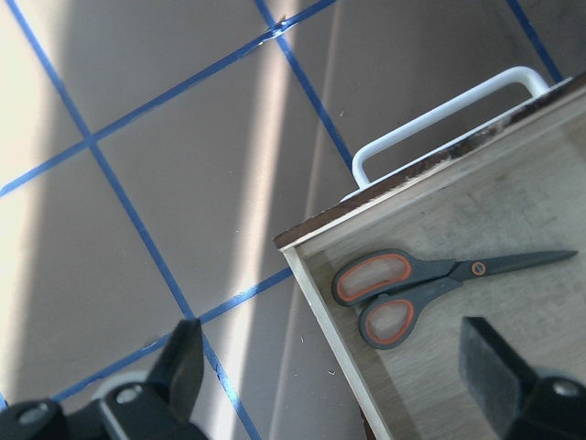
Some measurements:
Give me the range from the camera to point (180, 245). Tell me briefly. -> About 18.6 inches from the camera.
Where along the depth axis is point (383, 107), counting from the camera? Tell me briefly. -> Approximately 18.1 inches.
Between point (241, 114) and point (566, 196), which is nearer the lens? Answer in a sentence. -> Point (566, 196) sits closer.
Compute the norm of the vector from point (241, 114) to point (383, 107). Tell me briefly. -> Looks like 6.1 inches.
Between point (566, 196) and point (255, 141), how far is it? Tell me briefly. -> About 11.7 inches.
Guess how far point (278, 287) is from the lens. Tell me briefly. -> About 18.4 inches from the camera.
Where along the depth axis is point (255, 141), counting from the camera? Tell me briefly. -> About 18.4 inches.
